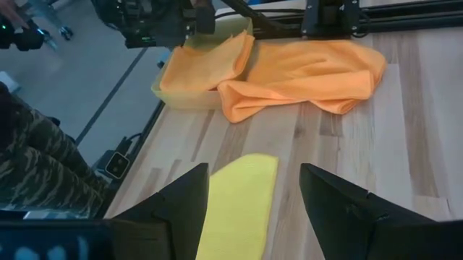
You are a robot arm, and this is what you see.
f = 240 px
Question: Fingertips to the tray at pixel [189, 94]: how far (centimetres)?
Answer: 41.2

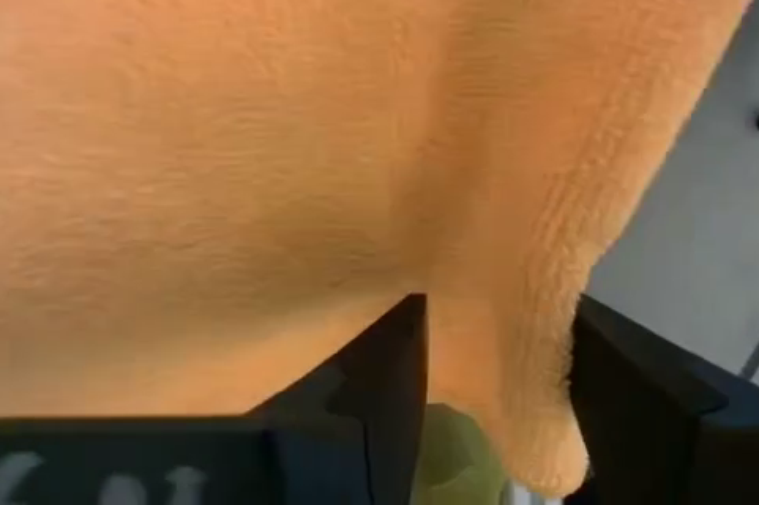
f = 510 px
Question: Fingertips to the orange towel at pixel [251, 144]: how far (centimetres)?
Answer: 6.7

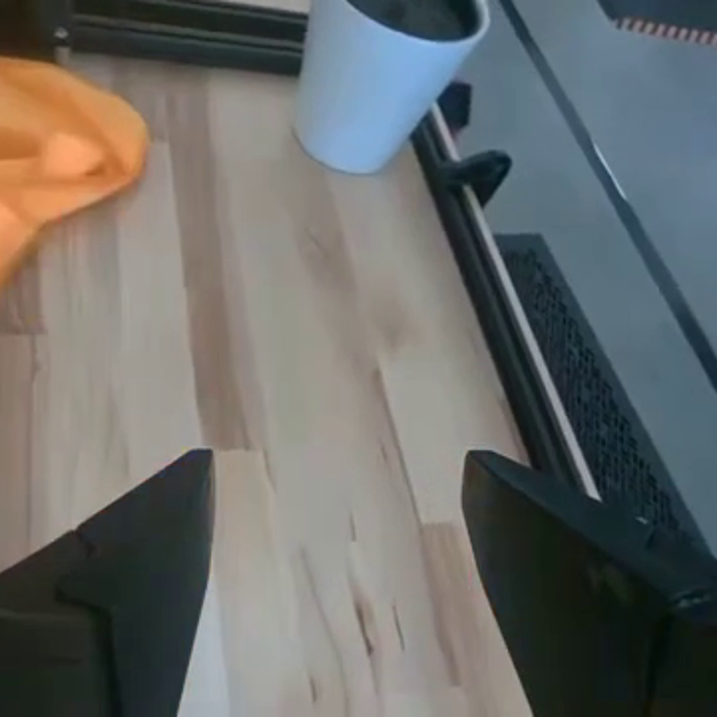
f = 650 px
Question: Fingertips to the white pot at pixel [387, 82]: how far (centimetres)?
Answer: 42.7

